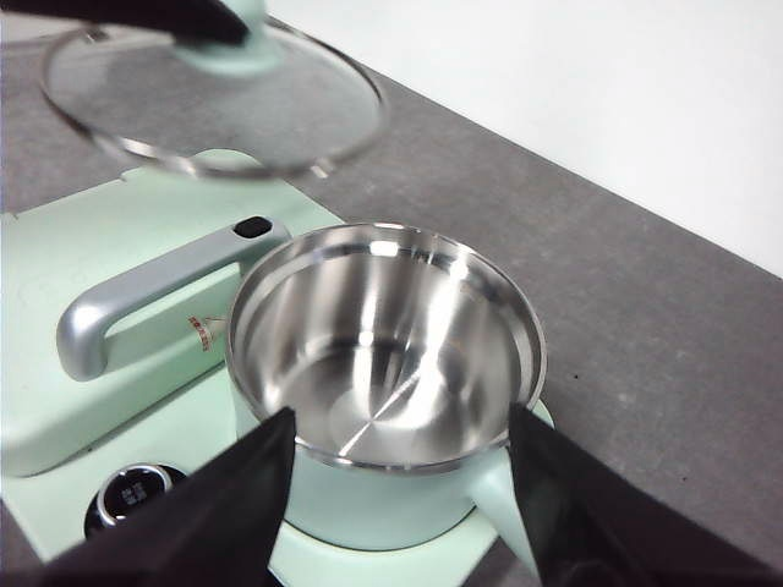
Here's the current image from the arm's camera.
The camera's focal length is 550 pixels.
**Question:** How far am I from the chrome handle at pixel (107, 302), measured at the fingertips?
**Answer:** 8.4 inches

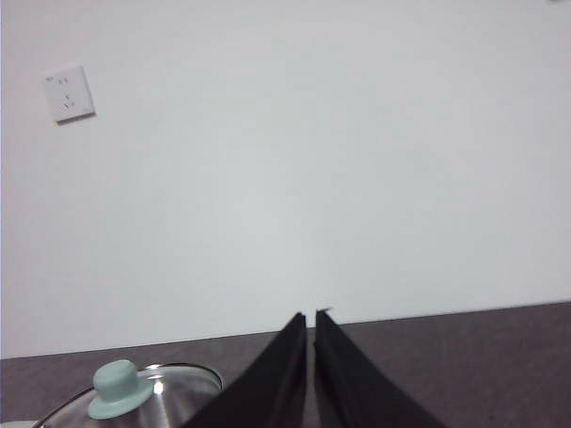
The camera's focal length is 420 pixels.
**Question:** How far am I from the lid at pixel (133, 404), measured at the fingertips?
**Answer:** 10.2 inches

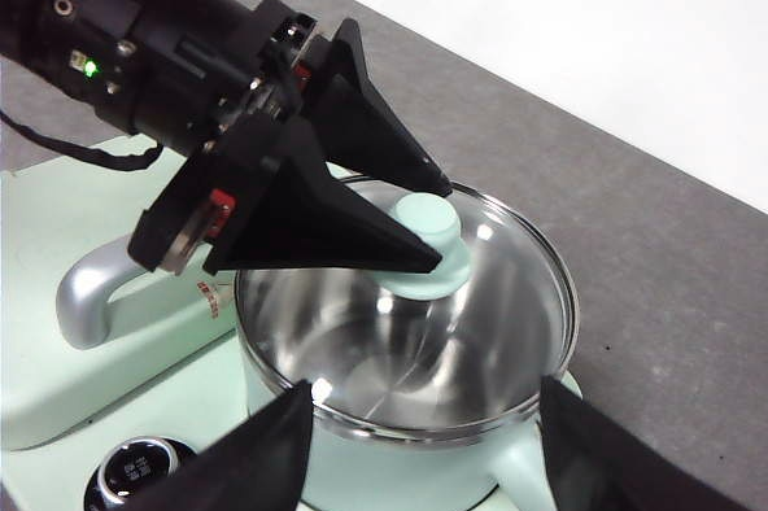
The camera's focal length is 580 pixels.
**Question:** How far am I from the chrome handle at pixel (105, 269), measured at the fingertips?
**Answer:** 8.5 inches

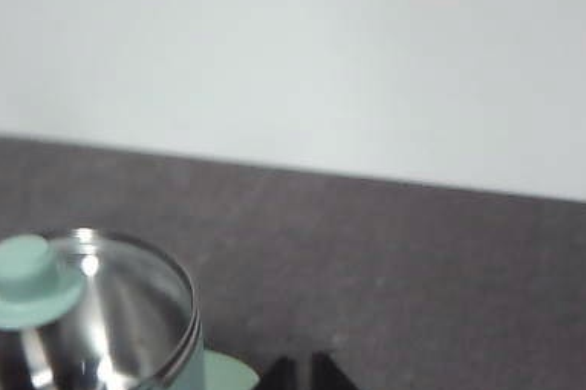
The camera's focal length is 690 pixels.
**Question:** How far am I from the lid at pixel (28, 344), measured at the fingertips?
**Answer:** 11.4 inches

